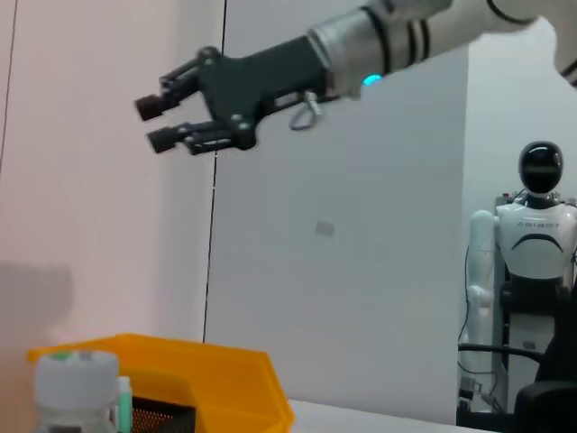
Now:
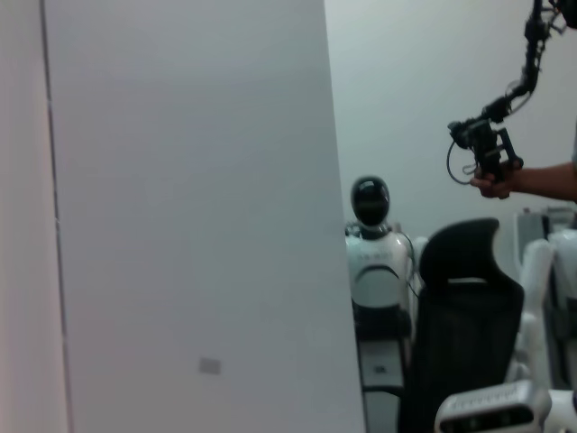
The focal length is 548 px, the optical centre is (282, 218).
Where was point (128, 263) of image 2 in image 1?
[269, 135]
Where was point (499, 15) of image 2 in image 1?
out of view
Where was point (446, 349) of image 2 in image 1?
out of view
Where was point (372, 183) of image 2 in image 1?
[545, 148]
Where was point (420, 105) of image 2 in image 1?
out of view
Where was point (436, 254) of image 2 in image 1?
out of view
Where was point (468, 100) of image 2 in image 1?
out of view
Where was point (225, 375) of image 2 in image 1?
[337, 237]
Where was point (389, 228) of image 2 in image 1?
[561, 201]
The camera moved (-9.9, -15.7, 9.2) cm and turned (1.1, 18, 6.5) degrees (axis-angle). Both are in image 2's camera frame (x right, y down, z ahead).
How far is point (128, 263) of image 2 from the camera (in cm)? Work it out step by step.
Match in image 1: (269, 135)
Lens distortion: small
With the camera's turn undone = (269, 135) rotated by (-1.1, -18, -6.5) degrees = (81, 153)
Disparity in y = 153 - 263 = -110 px
Pixels from centre = 153 - 218 = -65 px
Depth = (focal length * move down - pixels from centre * move ahead) / disparity = (548 * (-15.7) - (-65) * 9.2) / (-110) = (-8603.6 - (-598)) / (-110) = -8005.6 / (-110) = 72.8 cm
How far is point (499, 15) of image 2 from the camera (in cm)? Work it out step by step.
Match in image 1: out of view, so can't triangulate
Depth ≈ 260.4 cm
